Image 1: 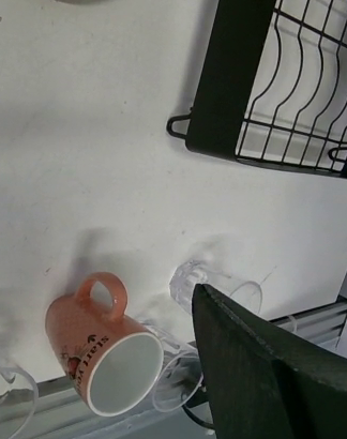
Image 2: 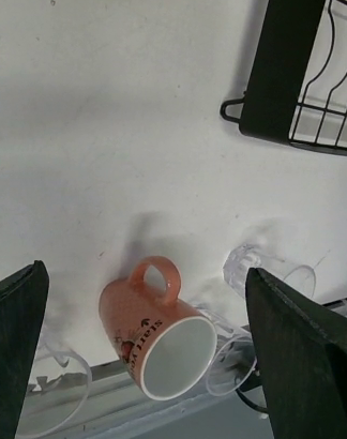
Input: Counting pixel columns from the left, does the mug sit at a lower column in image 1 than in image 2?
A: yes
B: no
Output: A
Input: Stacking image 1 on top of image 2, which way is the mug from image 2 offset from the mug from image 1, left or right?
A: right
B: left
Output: A
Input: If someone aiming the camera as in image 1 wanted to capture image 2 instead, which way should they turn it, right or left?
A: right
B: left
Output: B
